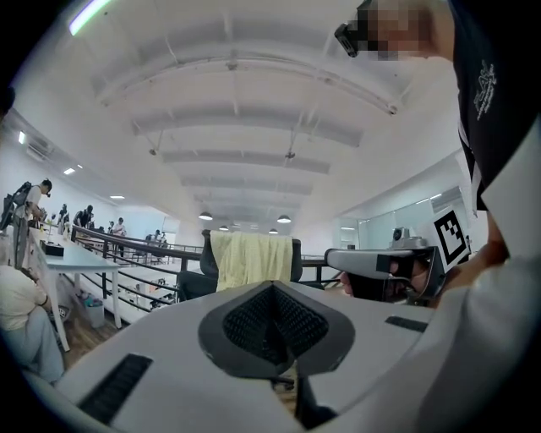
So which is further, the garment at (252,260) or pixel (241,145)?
pixel (241,145)

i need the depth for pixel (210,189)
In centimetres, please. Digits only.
515.8

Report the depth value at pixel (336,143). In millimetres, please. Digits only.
2784

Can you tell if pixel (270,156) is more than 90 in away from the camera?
Yes.

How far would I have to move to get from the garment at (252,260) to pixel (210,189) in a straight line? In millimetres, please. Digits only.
5682

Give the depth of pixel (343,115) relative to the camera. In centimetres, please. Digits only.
202.9

